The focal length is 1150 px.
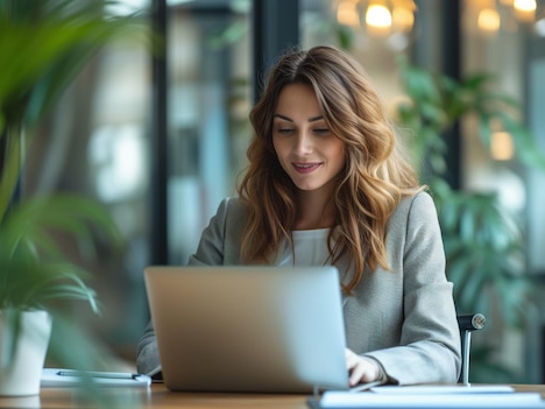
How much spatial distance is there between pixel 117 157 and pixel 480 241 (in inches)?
83.4

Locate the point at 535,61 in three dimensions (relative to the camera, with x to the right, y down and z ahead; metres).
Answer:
(1.29, -0.70, 5.64)

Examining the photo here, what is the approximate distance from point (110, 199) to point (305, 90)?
360 centimetres

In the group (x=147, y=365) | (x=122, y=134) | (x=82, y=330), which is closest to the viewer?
(x=82, y=330)

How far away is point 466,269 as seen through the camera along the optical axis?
5.16 m

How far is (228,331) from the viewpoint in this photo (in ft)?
6.99

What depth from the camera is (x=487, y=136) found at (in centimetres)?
524

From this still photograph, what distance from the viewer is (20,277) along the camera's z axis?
150 centimetres

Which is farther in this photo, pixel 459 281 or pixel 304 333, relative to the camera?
pixel 459 281

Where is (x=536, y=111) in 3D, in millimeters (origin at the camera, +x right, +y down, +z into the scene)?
(1286, -454, 5607)

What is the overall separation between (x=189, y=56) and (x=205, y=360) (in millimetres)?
4068

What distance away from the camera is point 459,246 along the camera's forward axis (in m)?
5.06

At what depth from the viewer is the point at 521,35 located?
5.66 meters

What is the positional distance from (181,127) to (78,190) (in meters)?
0.70

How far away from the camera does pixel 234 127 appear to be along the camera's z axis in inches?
234

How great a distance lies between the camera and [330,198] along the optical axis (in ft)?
9.66

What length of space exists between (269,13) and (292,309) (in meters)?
2.68

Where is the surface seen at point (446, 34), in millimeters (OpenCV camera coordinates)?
(891, -871, 5893)

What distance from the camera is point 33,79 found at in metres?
1.60

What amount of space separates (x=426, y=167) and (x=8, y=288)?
3.86m

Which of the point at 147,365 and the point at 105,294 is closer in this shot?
the point at 147,365

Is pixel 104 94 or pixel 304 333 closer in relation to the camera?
pixel 304 333

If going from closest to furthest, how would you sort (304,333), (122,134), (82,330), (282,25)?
(82,330)
(304,333)
(282,25)
(122,134)
